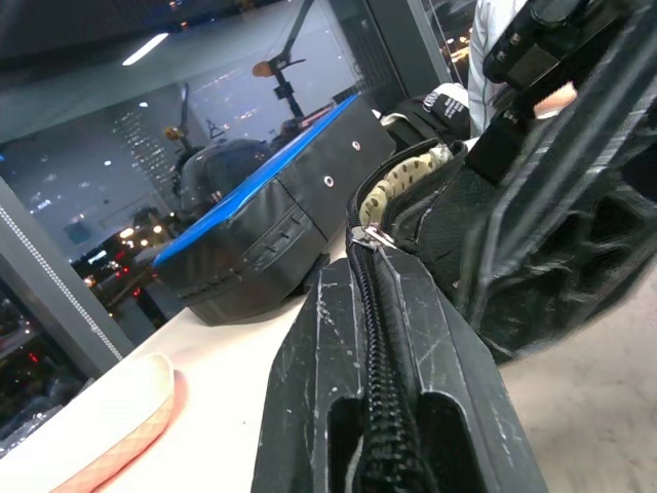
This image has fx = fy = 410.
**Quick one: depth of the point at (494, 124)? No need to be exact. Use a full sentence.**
From the viewpoint of this photo, the point at (494, 124) is 0.12 metres away.

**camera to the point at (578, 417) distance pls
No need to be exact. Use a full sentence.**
In camera coordinates, the point at (578, 417) has a depth of 0.17 metres.

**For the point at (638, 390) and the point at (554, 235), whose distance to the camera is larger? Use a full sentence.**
Of the point at (638, 390) and the point at (554, 235), the one with the larger depth is the point at (638, 390).

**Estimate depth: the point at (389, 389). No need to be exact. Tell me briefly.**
The depth at the point at (389, 389) is 0.06 metres.

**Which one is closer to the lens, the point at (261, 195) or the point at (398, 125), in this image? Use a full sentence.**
Between the point at (398, 125) and the point at (261, 195), the nearer to the camera turns out to be the point at (261, 195).

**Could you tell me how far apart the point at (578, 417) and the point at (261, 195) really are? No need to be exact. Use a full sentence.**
Going straight from the point at (578, 417) to the point at (261, 195) covers 0.31 metres.

